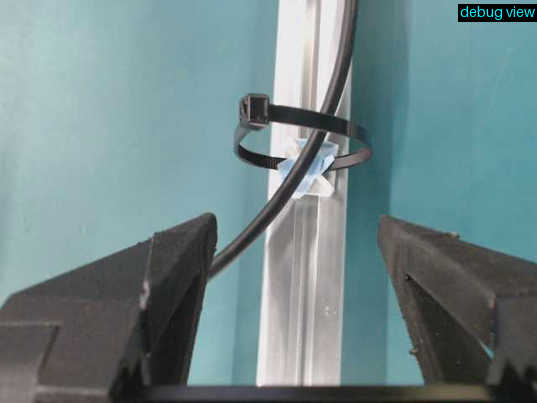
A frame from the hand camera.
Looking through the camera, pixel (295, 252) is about 205 millimetres away.
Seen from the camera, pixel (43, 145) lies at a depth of 239 millimetres.
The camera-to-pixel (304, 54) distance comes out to 214 millimetres.
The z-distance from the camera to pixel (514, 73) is 238 millimetres.
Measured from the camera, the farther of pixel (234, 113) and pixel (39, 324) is pixel (234, 113).
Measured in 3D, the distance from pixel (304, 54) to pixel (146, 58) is 76 millimetres.
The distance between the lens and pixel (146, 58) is 245 millimetres.
